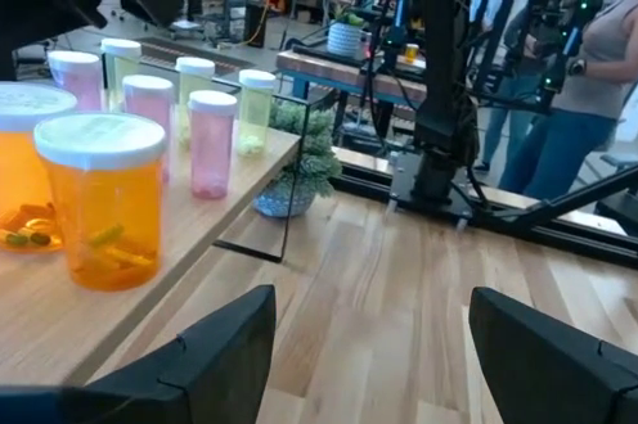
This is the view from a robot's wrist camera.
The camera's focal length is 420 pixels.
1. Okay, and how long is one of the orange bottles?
Roughly 7.4cm.
